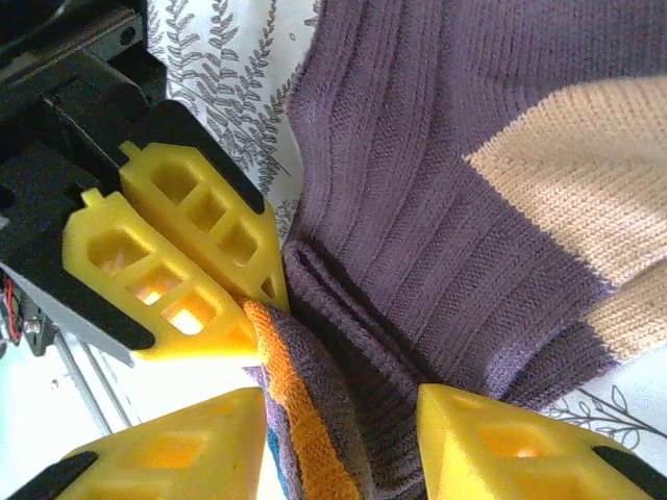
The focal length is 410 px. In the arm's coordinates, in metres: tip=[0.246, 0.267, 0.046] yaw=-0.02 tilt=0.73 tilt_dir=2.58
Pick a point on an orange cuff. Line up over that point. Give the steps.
Orange cuff: at (302, 417)
Going straight down, the gripper lands at: (386, 376)
Offset right in the image: about -0.008 m
Offset up in the image: about -0.003 m
Image right, in the arm's axes = (cos(yaw), sin(yaw)) = (cos(-0.02), sin(-0.02)) = (1.000, -0.020)
Image up, in the arm's axes = (-sin(yaw), cos(yaw)) = (0.020, 1.000)
Move = offset right * image right + offset up * image up = -0.008 * (1.000, -0.020) + (-0.003) * (0.020, 1.000) = (-0.008, -0.003) m
New position = tip + move = (0.246, 0.267) + (-0.008, -0.003) = (0.238, 0.264) m
Distance to move = sqrt((-0.008)^2 + (-0.003)^2) = 0.009 m
Lined up before moving (within 0.02 m)? 0.009 < 0.02, so yes
